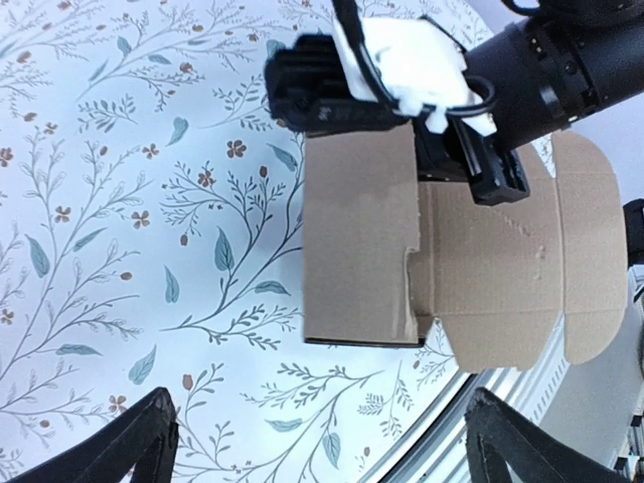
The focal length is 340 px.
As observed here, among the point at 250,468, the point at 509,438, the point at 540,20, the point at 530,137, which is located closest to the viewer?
the point at 509,438

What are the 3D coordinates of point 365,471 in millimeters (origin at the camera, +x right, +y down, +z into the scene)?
(39, 198, 241)

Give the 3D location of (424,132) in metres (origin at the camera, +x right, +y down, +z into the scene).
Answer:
(0.049, -0.049, 0.151)

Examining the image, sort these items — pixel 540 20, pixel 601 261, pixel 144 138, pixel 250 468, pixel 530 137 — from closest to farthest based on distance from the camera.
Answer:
1. pixel 540 20
2. pixel 530 137
3. pixel 601 261
4. pixel 250 468
5. pixel 144 138

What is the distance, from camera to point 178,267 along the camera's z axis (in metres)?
0.228

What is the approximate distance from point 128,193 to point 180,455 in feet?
0.633

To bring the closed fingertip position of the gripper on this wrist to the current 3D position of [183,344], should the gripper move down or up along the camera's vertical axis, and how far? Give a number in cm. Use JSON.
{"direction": "down", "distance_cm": 2.2}

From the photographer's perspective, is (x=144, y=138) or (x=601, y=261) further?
(x=144, y=138)

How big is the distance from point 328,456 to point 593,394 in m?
0.471

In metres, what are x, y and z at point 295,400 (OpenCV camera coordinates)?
(-0.018, 0.123, 0.236)

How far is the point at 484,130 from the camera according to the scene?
13.5 cm

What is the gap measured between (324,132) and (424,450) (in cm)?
29.3

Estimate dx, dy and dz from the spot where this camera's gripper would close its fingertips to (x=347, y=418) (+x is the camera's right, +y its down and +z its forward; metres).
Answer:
(0.022, 0.093, 0.155)

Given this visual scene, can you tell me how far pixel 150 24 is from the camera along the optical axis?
0.847 feet

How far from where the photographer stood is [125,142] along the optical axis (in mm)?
230

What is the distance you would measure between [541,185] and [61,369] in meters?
0.358

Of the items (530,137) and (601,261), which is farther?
(601,261)

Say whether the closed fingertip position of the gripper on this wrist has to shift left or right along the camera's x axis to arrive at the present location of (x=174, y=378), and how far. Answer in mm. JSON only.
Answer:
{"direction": "left", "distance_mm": 100}

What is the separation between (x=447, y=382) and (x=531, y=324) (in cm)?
11.5

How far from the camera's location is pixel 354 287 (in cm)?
15.5

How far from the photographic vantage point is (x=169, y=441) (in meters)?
0.085

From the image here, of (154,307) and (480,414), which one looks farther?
(154,307)

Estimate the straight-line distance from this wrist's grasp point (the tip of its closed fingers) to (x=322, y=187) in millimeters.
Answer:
103

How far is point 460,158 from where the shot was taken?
0.155m

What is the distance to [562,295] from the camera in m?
0.196

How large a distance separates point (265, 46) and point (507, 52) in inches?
9.71

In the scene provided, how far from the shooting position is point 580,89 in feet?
0.352
